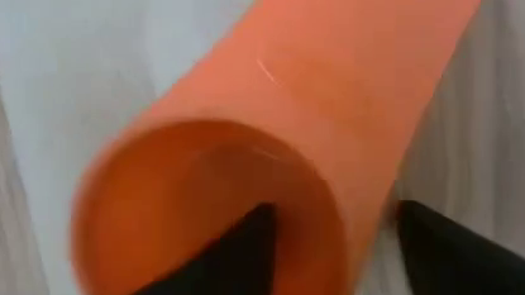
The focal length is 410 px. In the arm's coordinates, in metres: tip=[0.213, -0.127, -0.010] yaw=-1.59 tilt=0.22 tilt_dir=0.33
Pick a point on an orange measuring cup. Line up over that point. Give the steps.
Orange measuring cup: pixel (268, 144)
Where the gripper would land: (335, 220)
Error right in the image ≈ -0.016 m
Error up in the image ≈ 0.022 m
Image right, in the arm's axes = (cos(yaw), sin(yaw)) = (cos(-1.59), sin(-1.59)) = (-0.019, -1.000)
Image up, in the arm's axes = (-sin(yaw), cos(yaw)) = (1.000, -0.019)
Move = error right × image right + error up × image up = -0.016 × (-0.019, -1.000) + 0.022 × (1.000, -0.019) = (0.022, 0.016) m
Target = tip + move = (0.213, -0.127) + (0.022, 0.016) = (0.235, -0.111) m
Distance to move = √(0.022² + 0.016²) = 0.027 m
Lined up before moving (within 0.02 m)? 0.027 ≥ 0.02, so no
